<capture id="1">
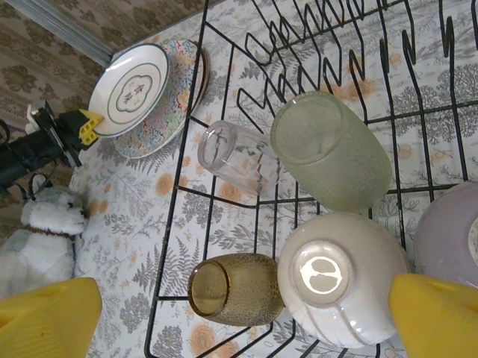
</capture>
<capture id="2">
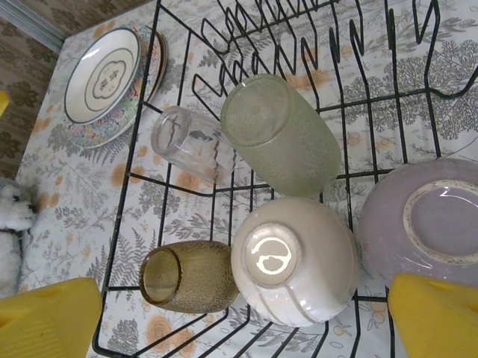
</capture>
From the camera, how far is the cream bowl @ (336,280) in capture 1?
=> around 8.3 in
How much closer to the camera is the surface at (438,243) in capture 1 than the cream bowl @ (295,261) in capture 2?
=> 1.3 in
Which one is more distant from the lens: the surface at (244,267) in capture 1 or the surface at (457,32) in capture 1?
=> the surface at (457,32) in capture 1
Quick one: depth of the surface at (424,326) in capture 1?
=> around 3.1 in
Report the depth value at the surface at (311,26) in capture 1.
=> around 16.7 in
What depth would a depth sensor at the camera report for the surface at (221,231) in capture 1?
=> around 15.6 in
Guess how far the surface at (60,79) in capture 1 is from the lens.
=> around 30.2 in
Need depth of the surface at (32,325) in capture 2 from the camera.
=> around 2.6 in
